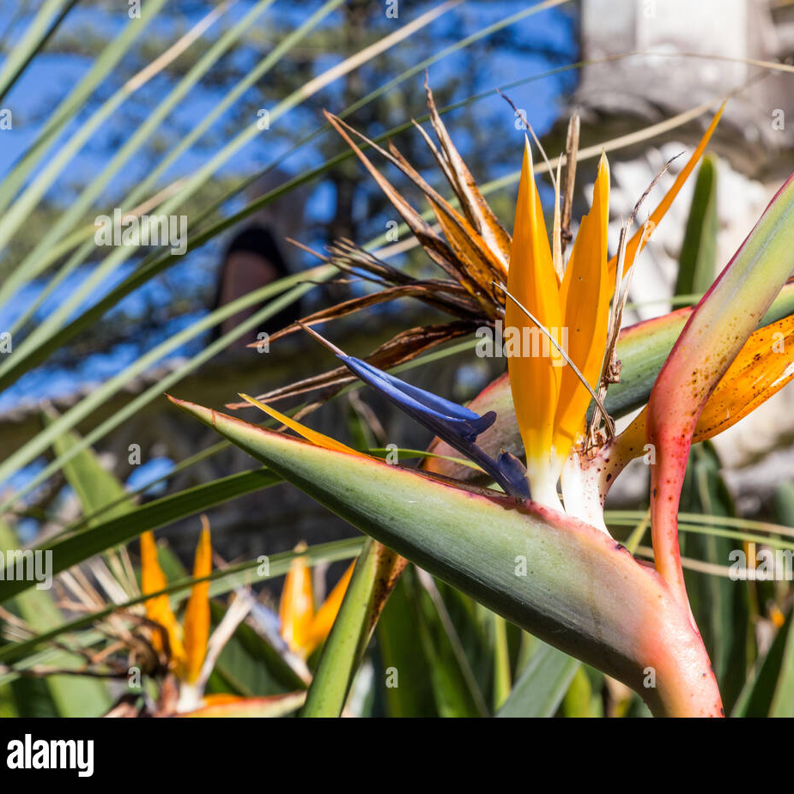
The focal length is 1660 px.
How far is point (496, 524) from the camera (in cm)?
43.8
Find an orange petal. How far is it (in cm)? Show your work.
Pixel: (528, 336)
Opposite edges: (528, 142), (537, 493)
Apparent size = sqrt((537 - 528)**2 + (493 - 142)**2) = 351 px
True size ~ 10.0 cm
Depth = focal length * true size / apparent size = 1660 * 10.0 / 351 = 47.3 cm
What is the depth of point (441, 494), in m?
0.44
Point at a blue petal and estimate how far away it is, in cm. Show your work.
Pixel: (446, 423)
Opposite edges: (336, 354), (529, 484)
Apparent size = sqrt((529 - 336)**2 + (484 - 354)**2) = 233 px
True size ~ 6.6 cm
Depth = focal length * true size / apparent size = 1660 * 6.6 / 233 = 47.0 cm
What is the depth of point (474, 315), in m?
0.55
